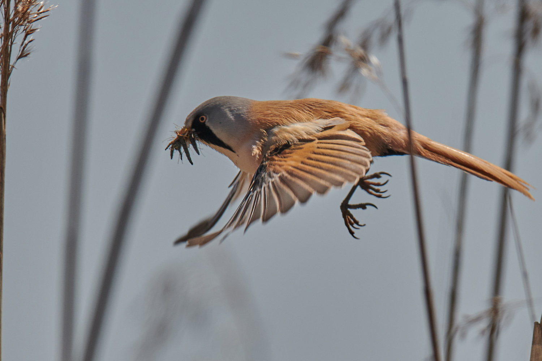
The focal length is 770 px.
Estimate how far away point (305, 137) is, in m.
0.328
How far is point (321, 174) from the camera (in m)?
0.305
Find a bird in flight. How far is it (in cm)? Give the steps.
Pixel: (306, 156)
Endpoints: (171, 156), (523, 180)
Span in pixels = sqrt((523 - 171)^2 + (180 - 156)^2) = 353 px
Physical span: about 15.0 cm
Depth = focal length * physical span / span in pixels = 770 * 15.0 / 353 = 32.7 cm
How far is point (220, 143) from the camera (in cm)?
33.1
